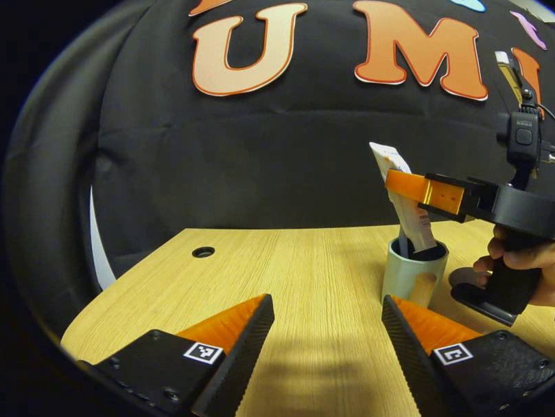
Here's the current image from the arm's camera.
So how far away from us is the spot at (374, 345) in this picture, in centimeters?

It's about 20.7 cm away.

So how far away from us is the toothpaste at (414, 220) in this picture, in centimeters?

It's about 20.4 cm away.

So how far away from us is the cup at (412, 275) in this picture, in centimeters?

It's about 21.9 cm away.

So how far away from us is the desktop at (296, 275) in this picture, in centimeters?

It's about 39.3 cm away.

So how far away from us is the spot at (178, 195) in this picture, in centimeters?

It's about 62.1 cm away.

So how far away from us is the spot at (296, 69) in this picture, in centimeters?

It's about 41.5 cm away.

